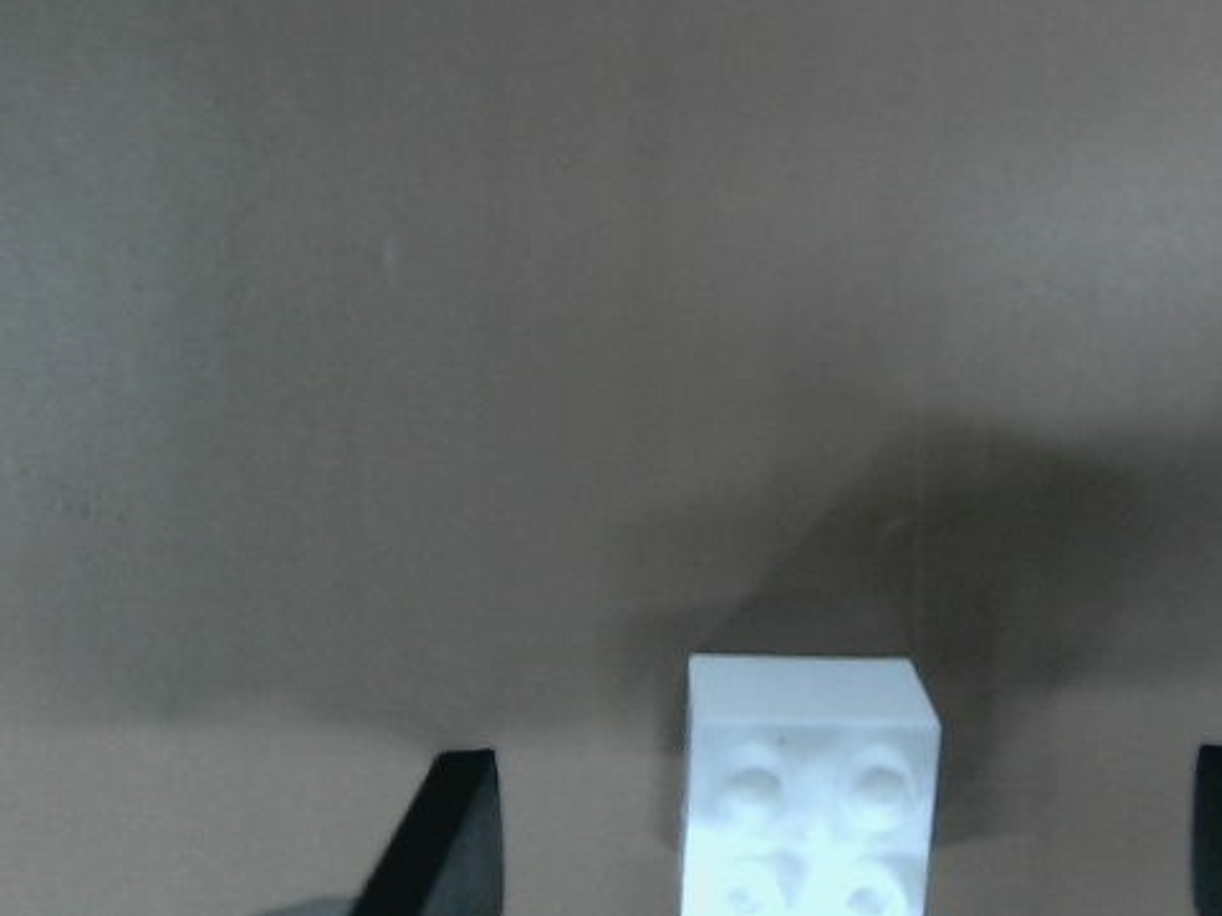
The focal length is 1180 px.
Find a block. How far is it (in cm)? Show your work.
Location: (809, 748)
Opposite edges: (683, 799), (931, 805)
Size in the image = √((931 − 683)² + (805 − 799)²) = 248 px
Actual size ≈ 3.1 cm
Distance from the camera = focal length × actual size ÷ size in the image = 1180 × 3.1 ÷ 248 = 14.8 cm
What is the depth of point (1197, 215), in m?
0.160
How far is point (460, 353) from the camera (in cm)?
15.3
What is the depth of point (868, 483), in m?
0.162
